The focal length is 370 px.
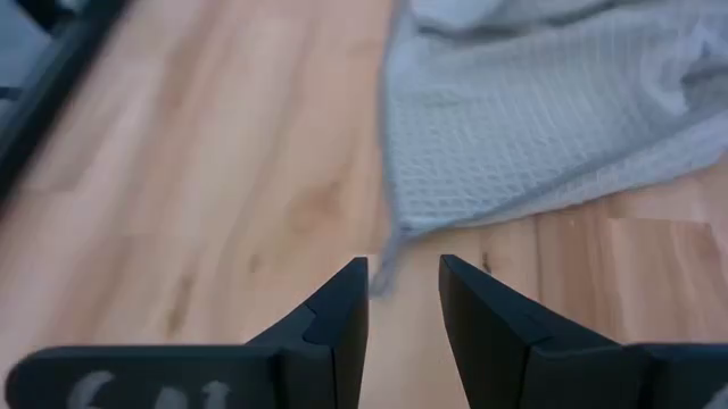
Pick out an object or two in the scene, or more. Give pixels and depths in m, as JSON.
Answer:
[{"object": "grey towel", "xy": [546, 125], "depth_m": 0.206}]

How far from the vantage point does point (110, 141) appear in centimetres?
25.4

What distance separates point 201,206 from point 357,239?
0.321 feet

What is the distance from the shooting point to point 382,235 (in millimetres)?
192

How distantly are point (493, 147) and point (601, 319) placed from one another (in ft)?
0.33

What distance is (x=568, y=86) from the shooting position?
8.47 inches

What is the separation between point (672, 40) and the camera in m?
0.22

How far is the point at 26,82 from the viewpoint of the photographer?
0.27 m

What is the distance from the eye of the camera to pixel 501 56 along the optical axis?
9.25 inches

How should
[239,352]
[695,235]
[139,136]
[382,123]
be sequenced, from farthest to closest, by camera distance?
[139,136]
[382,123]
[695,235]
[239,352]

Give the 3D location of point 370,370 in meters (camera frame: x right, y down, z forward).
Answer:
(0.001, 0.073, 0.164)

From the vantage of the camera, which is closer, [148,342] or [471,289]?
[471,289]

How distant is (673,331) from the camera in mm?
153

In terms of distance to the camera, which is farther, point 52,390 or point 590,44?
point 590,44

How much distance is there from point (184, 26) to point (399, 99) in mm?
201

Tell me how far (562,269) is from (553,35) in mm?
156

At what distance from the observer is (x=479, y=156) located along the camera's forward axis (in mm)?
205

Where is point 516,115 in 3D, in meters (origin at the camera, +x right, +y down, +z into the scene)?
(0.087, -0.054, 0.213)
